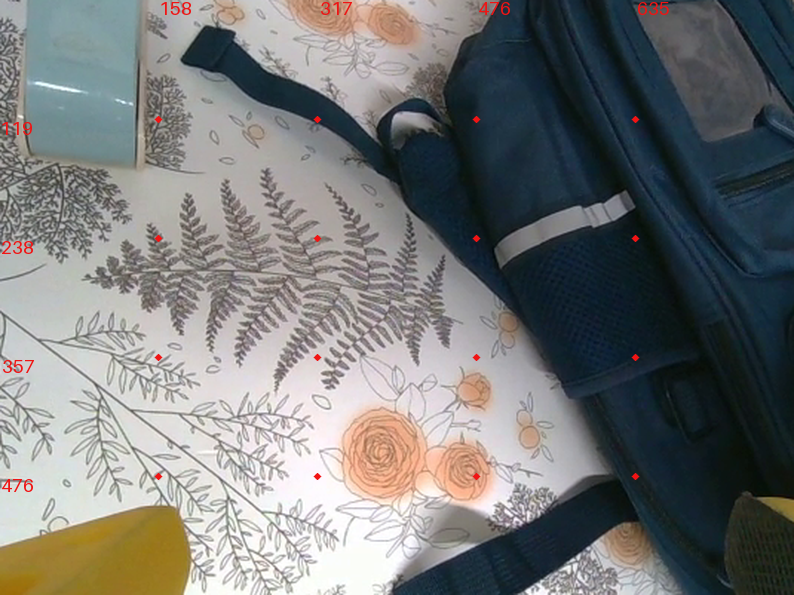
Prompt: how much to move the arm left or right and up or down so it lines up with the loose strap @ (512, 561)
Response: 1.0 inches right / 5.3 inches down

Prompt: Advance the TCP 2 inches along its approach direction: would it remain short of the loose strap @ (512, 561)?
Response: yes

